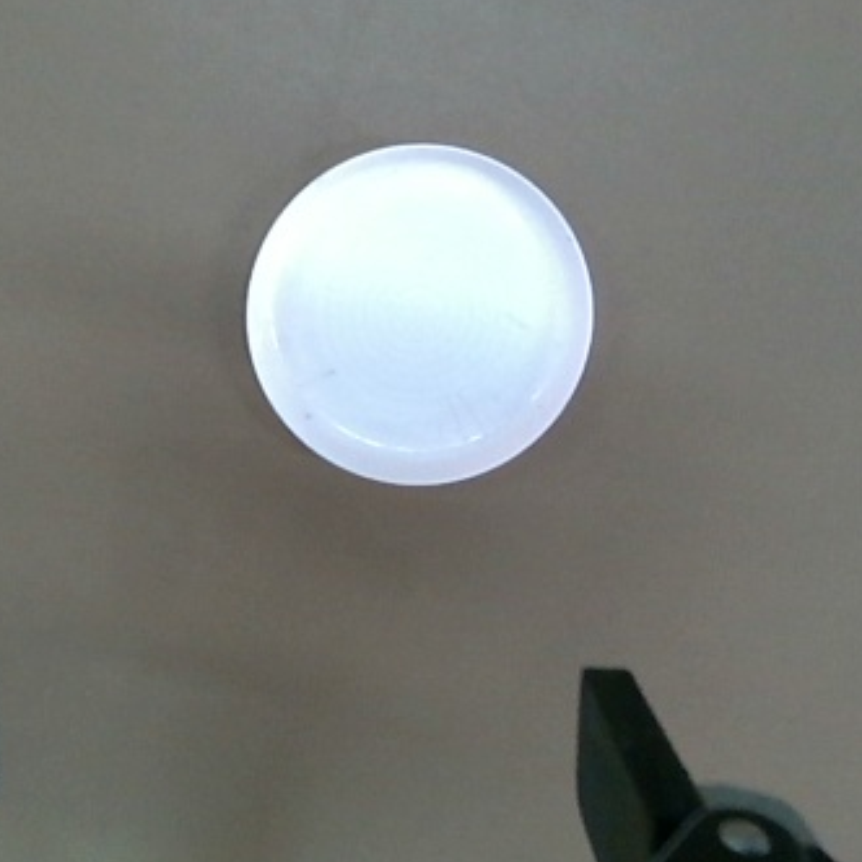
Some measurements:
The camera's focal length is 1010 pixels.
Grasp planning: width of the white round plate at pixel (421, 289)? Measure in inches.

7.2

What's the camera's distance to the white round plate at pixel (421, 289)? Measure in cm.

54.7

